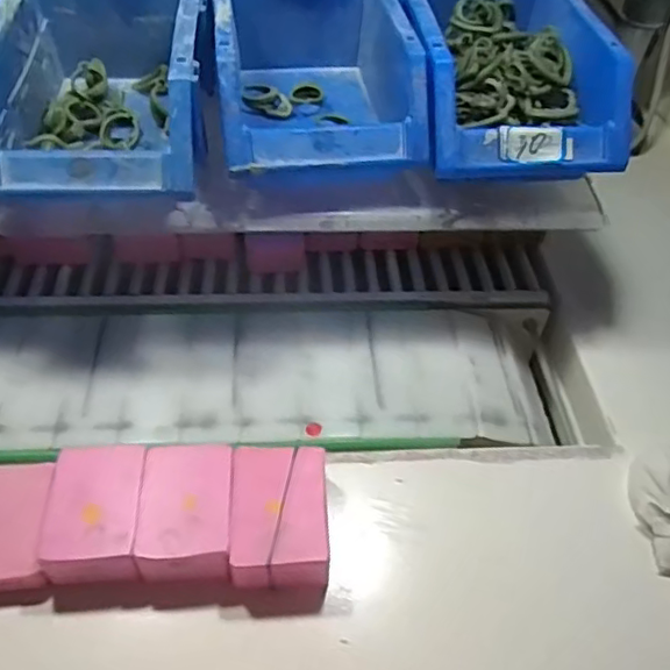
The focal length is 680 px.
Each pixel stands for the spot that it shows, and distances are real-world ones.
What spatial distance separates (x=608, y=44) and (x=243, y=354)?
306 mm

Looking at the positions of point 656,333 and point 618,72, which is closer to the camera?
point 618,72

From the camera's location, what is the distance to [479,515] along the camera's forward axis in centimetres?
41.4

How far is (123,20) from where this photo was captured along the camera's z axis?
1.514 feet

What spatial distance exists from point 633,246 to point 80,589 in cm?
50.3

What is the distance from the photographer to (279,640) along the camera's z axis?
357mm

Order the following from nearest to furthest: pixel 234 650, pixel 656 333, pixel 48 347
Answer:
pixel 234 650 < pixel 48 347 < pixel 656 333

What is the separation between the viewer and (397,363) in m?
0.470

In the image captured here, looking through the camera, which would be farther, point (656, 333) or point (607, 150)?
point (656, 333)

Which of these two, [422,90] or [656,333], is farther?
[656,333]

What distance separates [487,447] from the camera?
17.42 inches

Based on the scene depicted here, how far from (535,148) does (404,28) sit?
11.0 cm

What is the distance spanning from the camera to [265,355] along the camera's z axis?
46.9 cm

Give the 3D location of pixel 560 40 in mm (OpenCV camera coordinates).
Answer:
(152, -199, 457)

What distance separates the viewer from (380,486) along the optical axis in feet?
1.375

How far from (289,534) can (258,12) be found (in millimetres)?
369

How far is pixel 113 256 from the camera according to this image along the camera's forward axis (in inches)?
21.09

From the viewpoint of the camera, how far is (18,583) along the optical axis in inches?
13.98

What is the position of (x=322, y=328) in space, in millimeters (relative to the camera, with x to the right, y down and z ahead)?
(-9, -5, 487)

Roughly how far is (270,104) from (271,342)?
0.170 meters

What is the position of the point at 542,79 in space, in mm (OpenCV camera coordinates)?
(137, -168, 445)

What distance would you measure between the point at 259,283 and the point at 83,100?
0.177m

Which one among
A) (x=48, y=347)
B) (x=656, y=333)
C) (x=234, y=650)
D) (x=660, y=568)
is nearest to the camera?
(x=234, y=650)
